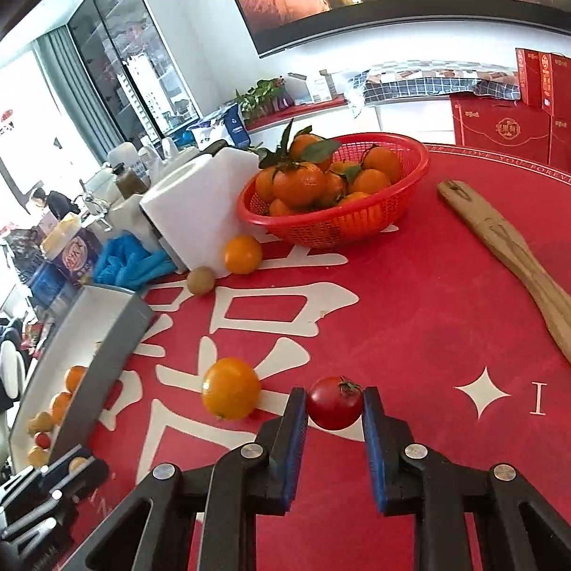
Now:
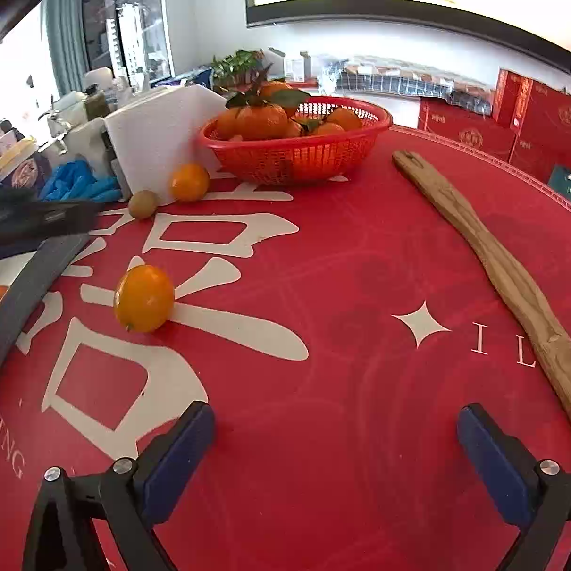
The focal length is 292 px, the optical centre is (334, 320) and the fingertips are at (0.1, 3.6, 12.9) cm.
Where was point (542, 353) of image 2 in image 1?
out of view
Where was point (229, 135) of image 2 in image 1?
[269, 200]
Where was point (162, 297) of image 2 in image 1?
[248, 387]
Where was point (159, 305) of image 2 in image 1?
[246, 395]
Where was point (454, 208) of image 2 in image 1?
[507, 248]
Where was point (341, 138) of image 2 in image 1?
[386, 196]
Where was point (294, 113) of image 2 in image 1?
[330, 163]
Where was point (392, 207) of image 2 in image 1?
[446, 256]
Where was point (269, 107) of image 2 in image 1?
[303, 169]
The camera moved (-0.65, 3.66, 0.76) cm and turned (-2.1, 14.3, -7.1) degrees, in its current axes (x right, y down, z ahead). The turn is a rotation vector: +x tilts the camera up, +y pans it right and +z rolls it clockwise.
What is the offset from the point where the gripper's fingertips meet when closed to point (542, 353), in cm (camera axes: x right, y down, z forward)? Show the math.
In image 1: out of view, so can't triangulate
Estimated depth ≈ 12.0 cm
Right of the camera ≈ 10.6 cm
Down from the camera ≈ 1.7 cm
Offset = (right, down, depth) - fingertips = (10.6, 1.7, 12.0) - (0.1, 3.6, 12.9) = (10.5, -1.9, -0.9) cm
Would the fingertips close on that exact spot? no
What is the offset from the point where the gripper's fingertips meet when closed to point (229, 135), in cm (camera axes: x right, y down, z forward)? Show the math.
In image 1: (269, 200)
Lens distortion: too large to triangulate
Estimated depth ≈ 20.7 cm
Right of the camera ≈ -9.2 cm
Down from the camera ≈ -16.2 cm
Offset = (right, down, depth) - fingertips = (-9.2, -16.2, 20.7) - (0.1, 3.6, 12.9) = (-9.3, -19.8, 7.8) cm
Would the fingertips close on that exact spot? no
